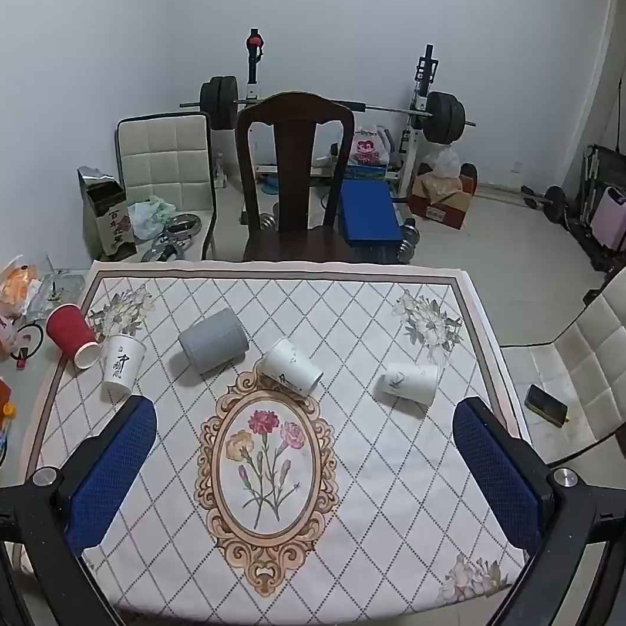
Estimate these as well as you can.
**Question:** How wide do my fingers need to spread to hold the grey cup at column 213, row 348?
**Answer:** The grey cup at column 213, row 348: about 10.8 cm.

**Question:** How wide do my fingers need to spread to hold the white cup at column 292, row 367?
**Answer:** The white cup at column 292, row 367: about 6.5 cm.

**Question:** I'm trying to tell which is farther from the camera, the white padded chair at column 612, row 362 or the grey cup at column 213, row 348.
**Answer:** That would be the white padded chair.

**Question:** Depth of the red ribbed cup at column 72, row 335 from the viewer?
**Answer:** The red ribbed cup at column 72, row 335 sits about 58.0 cm away.

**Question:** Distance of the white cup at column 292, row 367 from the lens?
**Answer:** The depth is 58.0 cm.

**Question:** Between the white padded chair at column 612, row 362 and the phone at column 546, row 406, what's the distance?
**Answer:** roughly 26.4 cm

